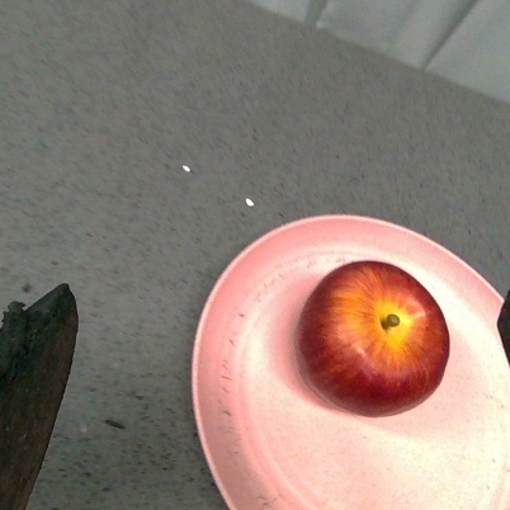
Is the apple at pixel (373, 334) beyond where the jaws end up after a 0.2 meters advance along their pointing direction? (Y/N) N.
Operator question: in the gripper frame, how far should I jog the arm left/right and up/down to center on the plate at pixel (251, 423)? Left 0.2 centimeters, down 16.7 centimeters.
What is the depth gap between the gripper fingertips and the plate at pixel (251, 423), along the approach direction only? 10.0 centimeters.
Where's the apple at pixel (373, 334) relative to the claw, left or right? Right.
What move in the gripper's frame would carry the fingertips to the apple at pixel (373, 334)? Right 5.7 centimeters, down 10.7 centimeters, forward 10.5 centimeters.
